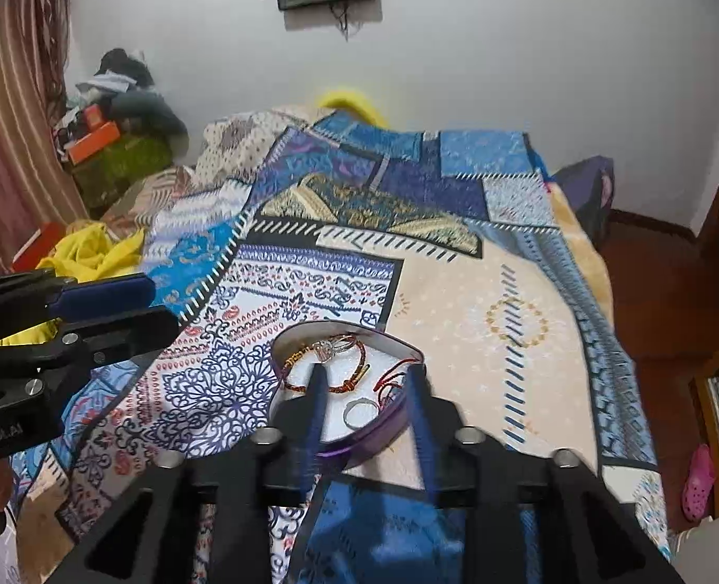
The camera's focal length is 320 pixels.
[request] How far does the camera sit from point <477, 400>?
[reply] roughly 7.6 inches
[request] I'd like the distance from the camera to point <409, 196>.
[reply] roughly 21.2 inches
[request] ok so point <596, 80> and point <308, 117>, which one is further away from the camera in this shot
[reply] point <596, 80>
